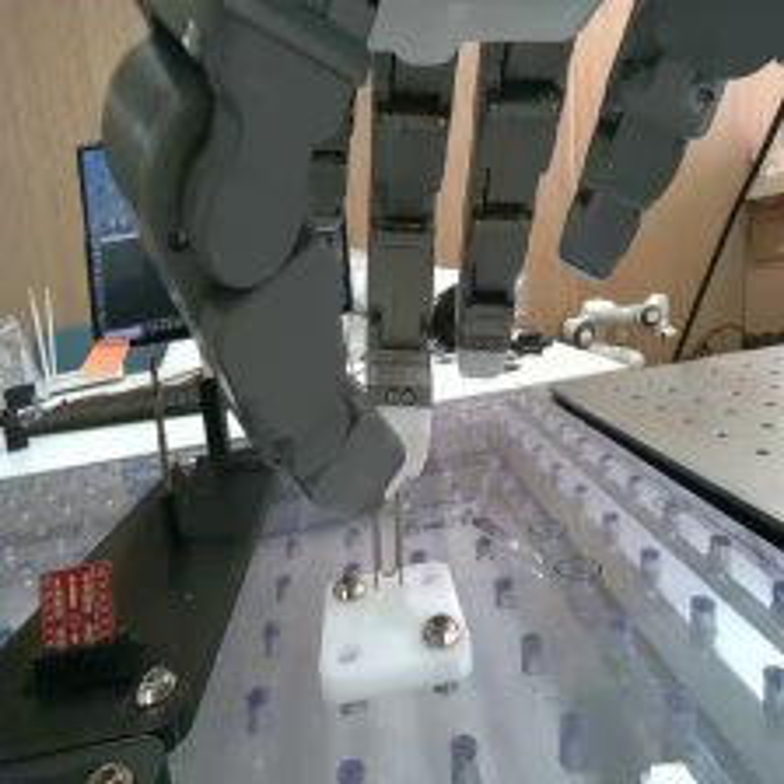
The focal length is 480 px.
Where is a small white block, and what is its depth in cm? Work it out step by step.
Pixel: (393, 659)
Opposite edges: (325, 643), (462, 619)
Apparent size = √((462 − 325)² + (643 − 619)²) = 139 px
Physical size ≈ 3.8 cm
Depth = focal length × physical size / apparent size = 480 × 3.8 / 139 = 13.1 cm
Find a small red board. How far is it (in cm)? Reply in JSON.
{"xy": [78, 607], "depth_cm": 13.4}
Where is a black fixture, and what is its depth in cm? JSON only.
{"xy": [194, 568], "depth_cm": 17.8}
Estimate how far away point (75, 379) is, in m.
1.212
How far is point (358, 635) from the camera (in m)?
0.132
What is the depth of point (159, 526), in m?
0.214
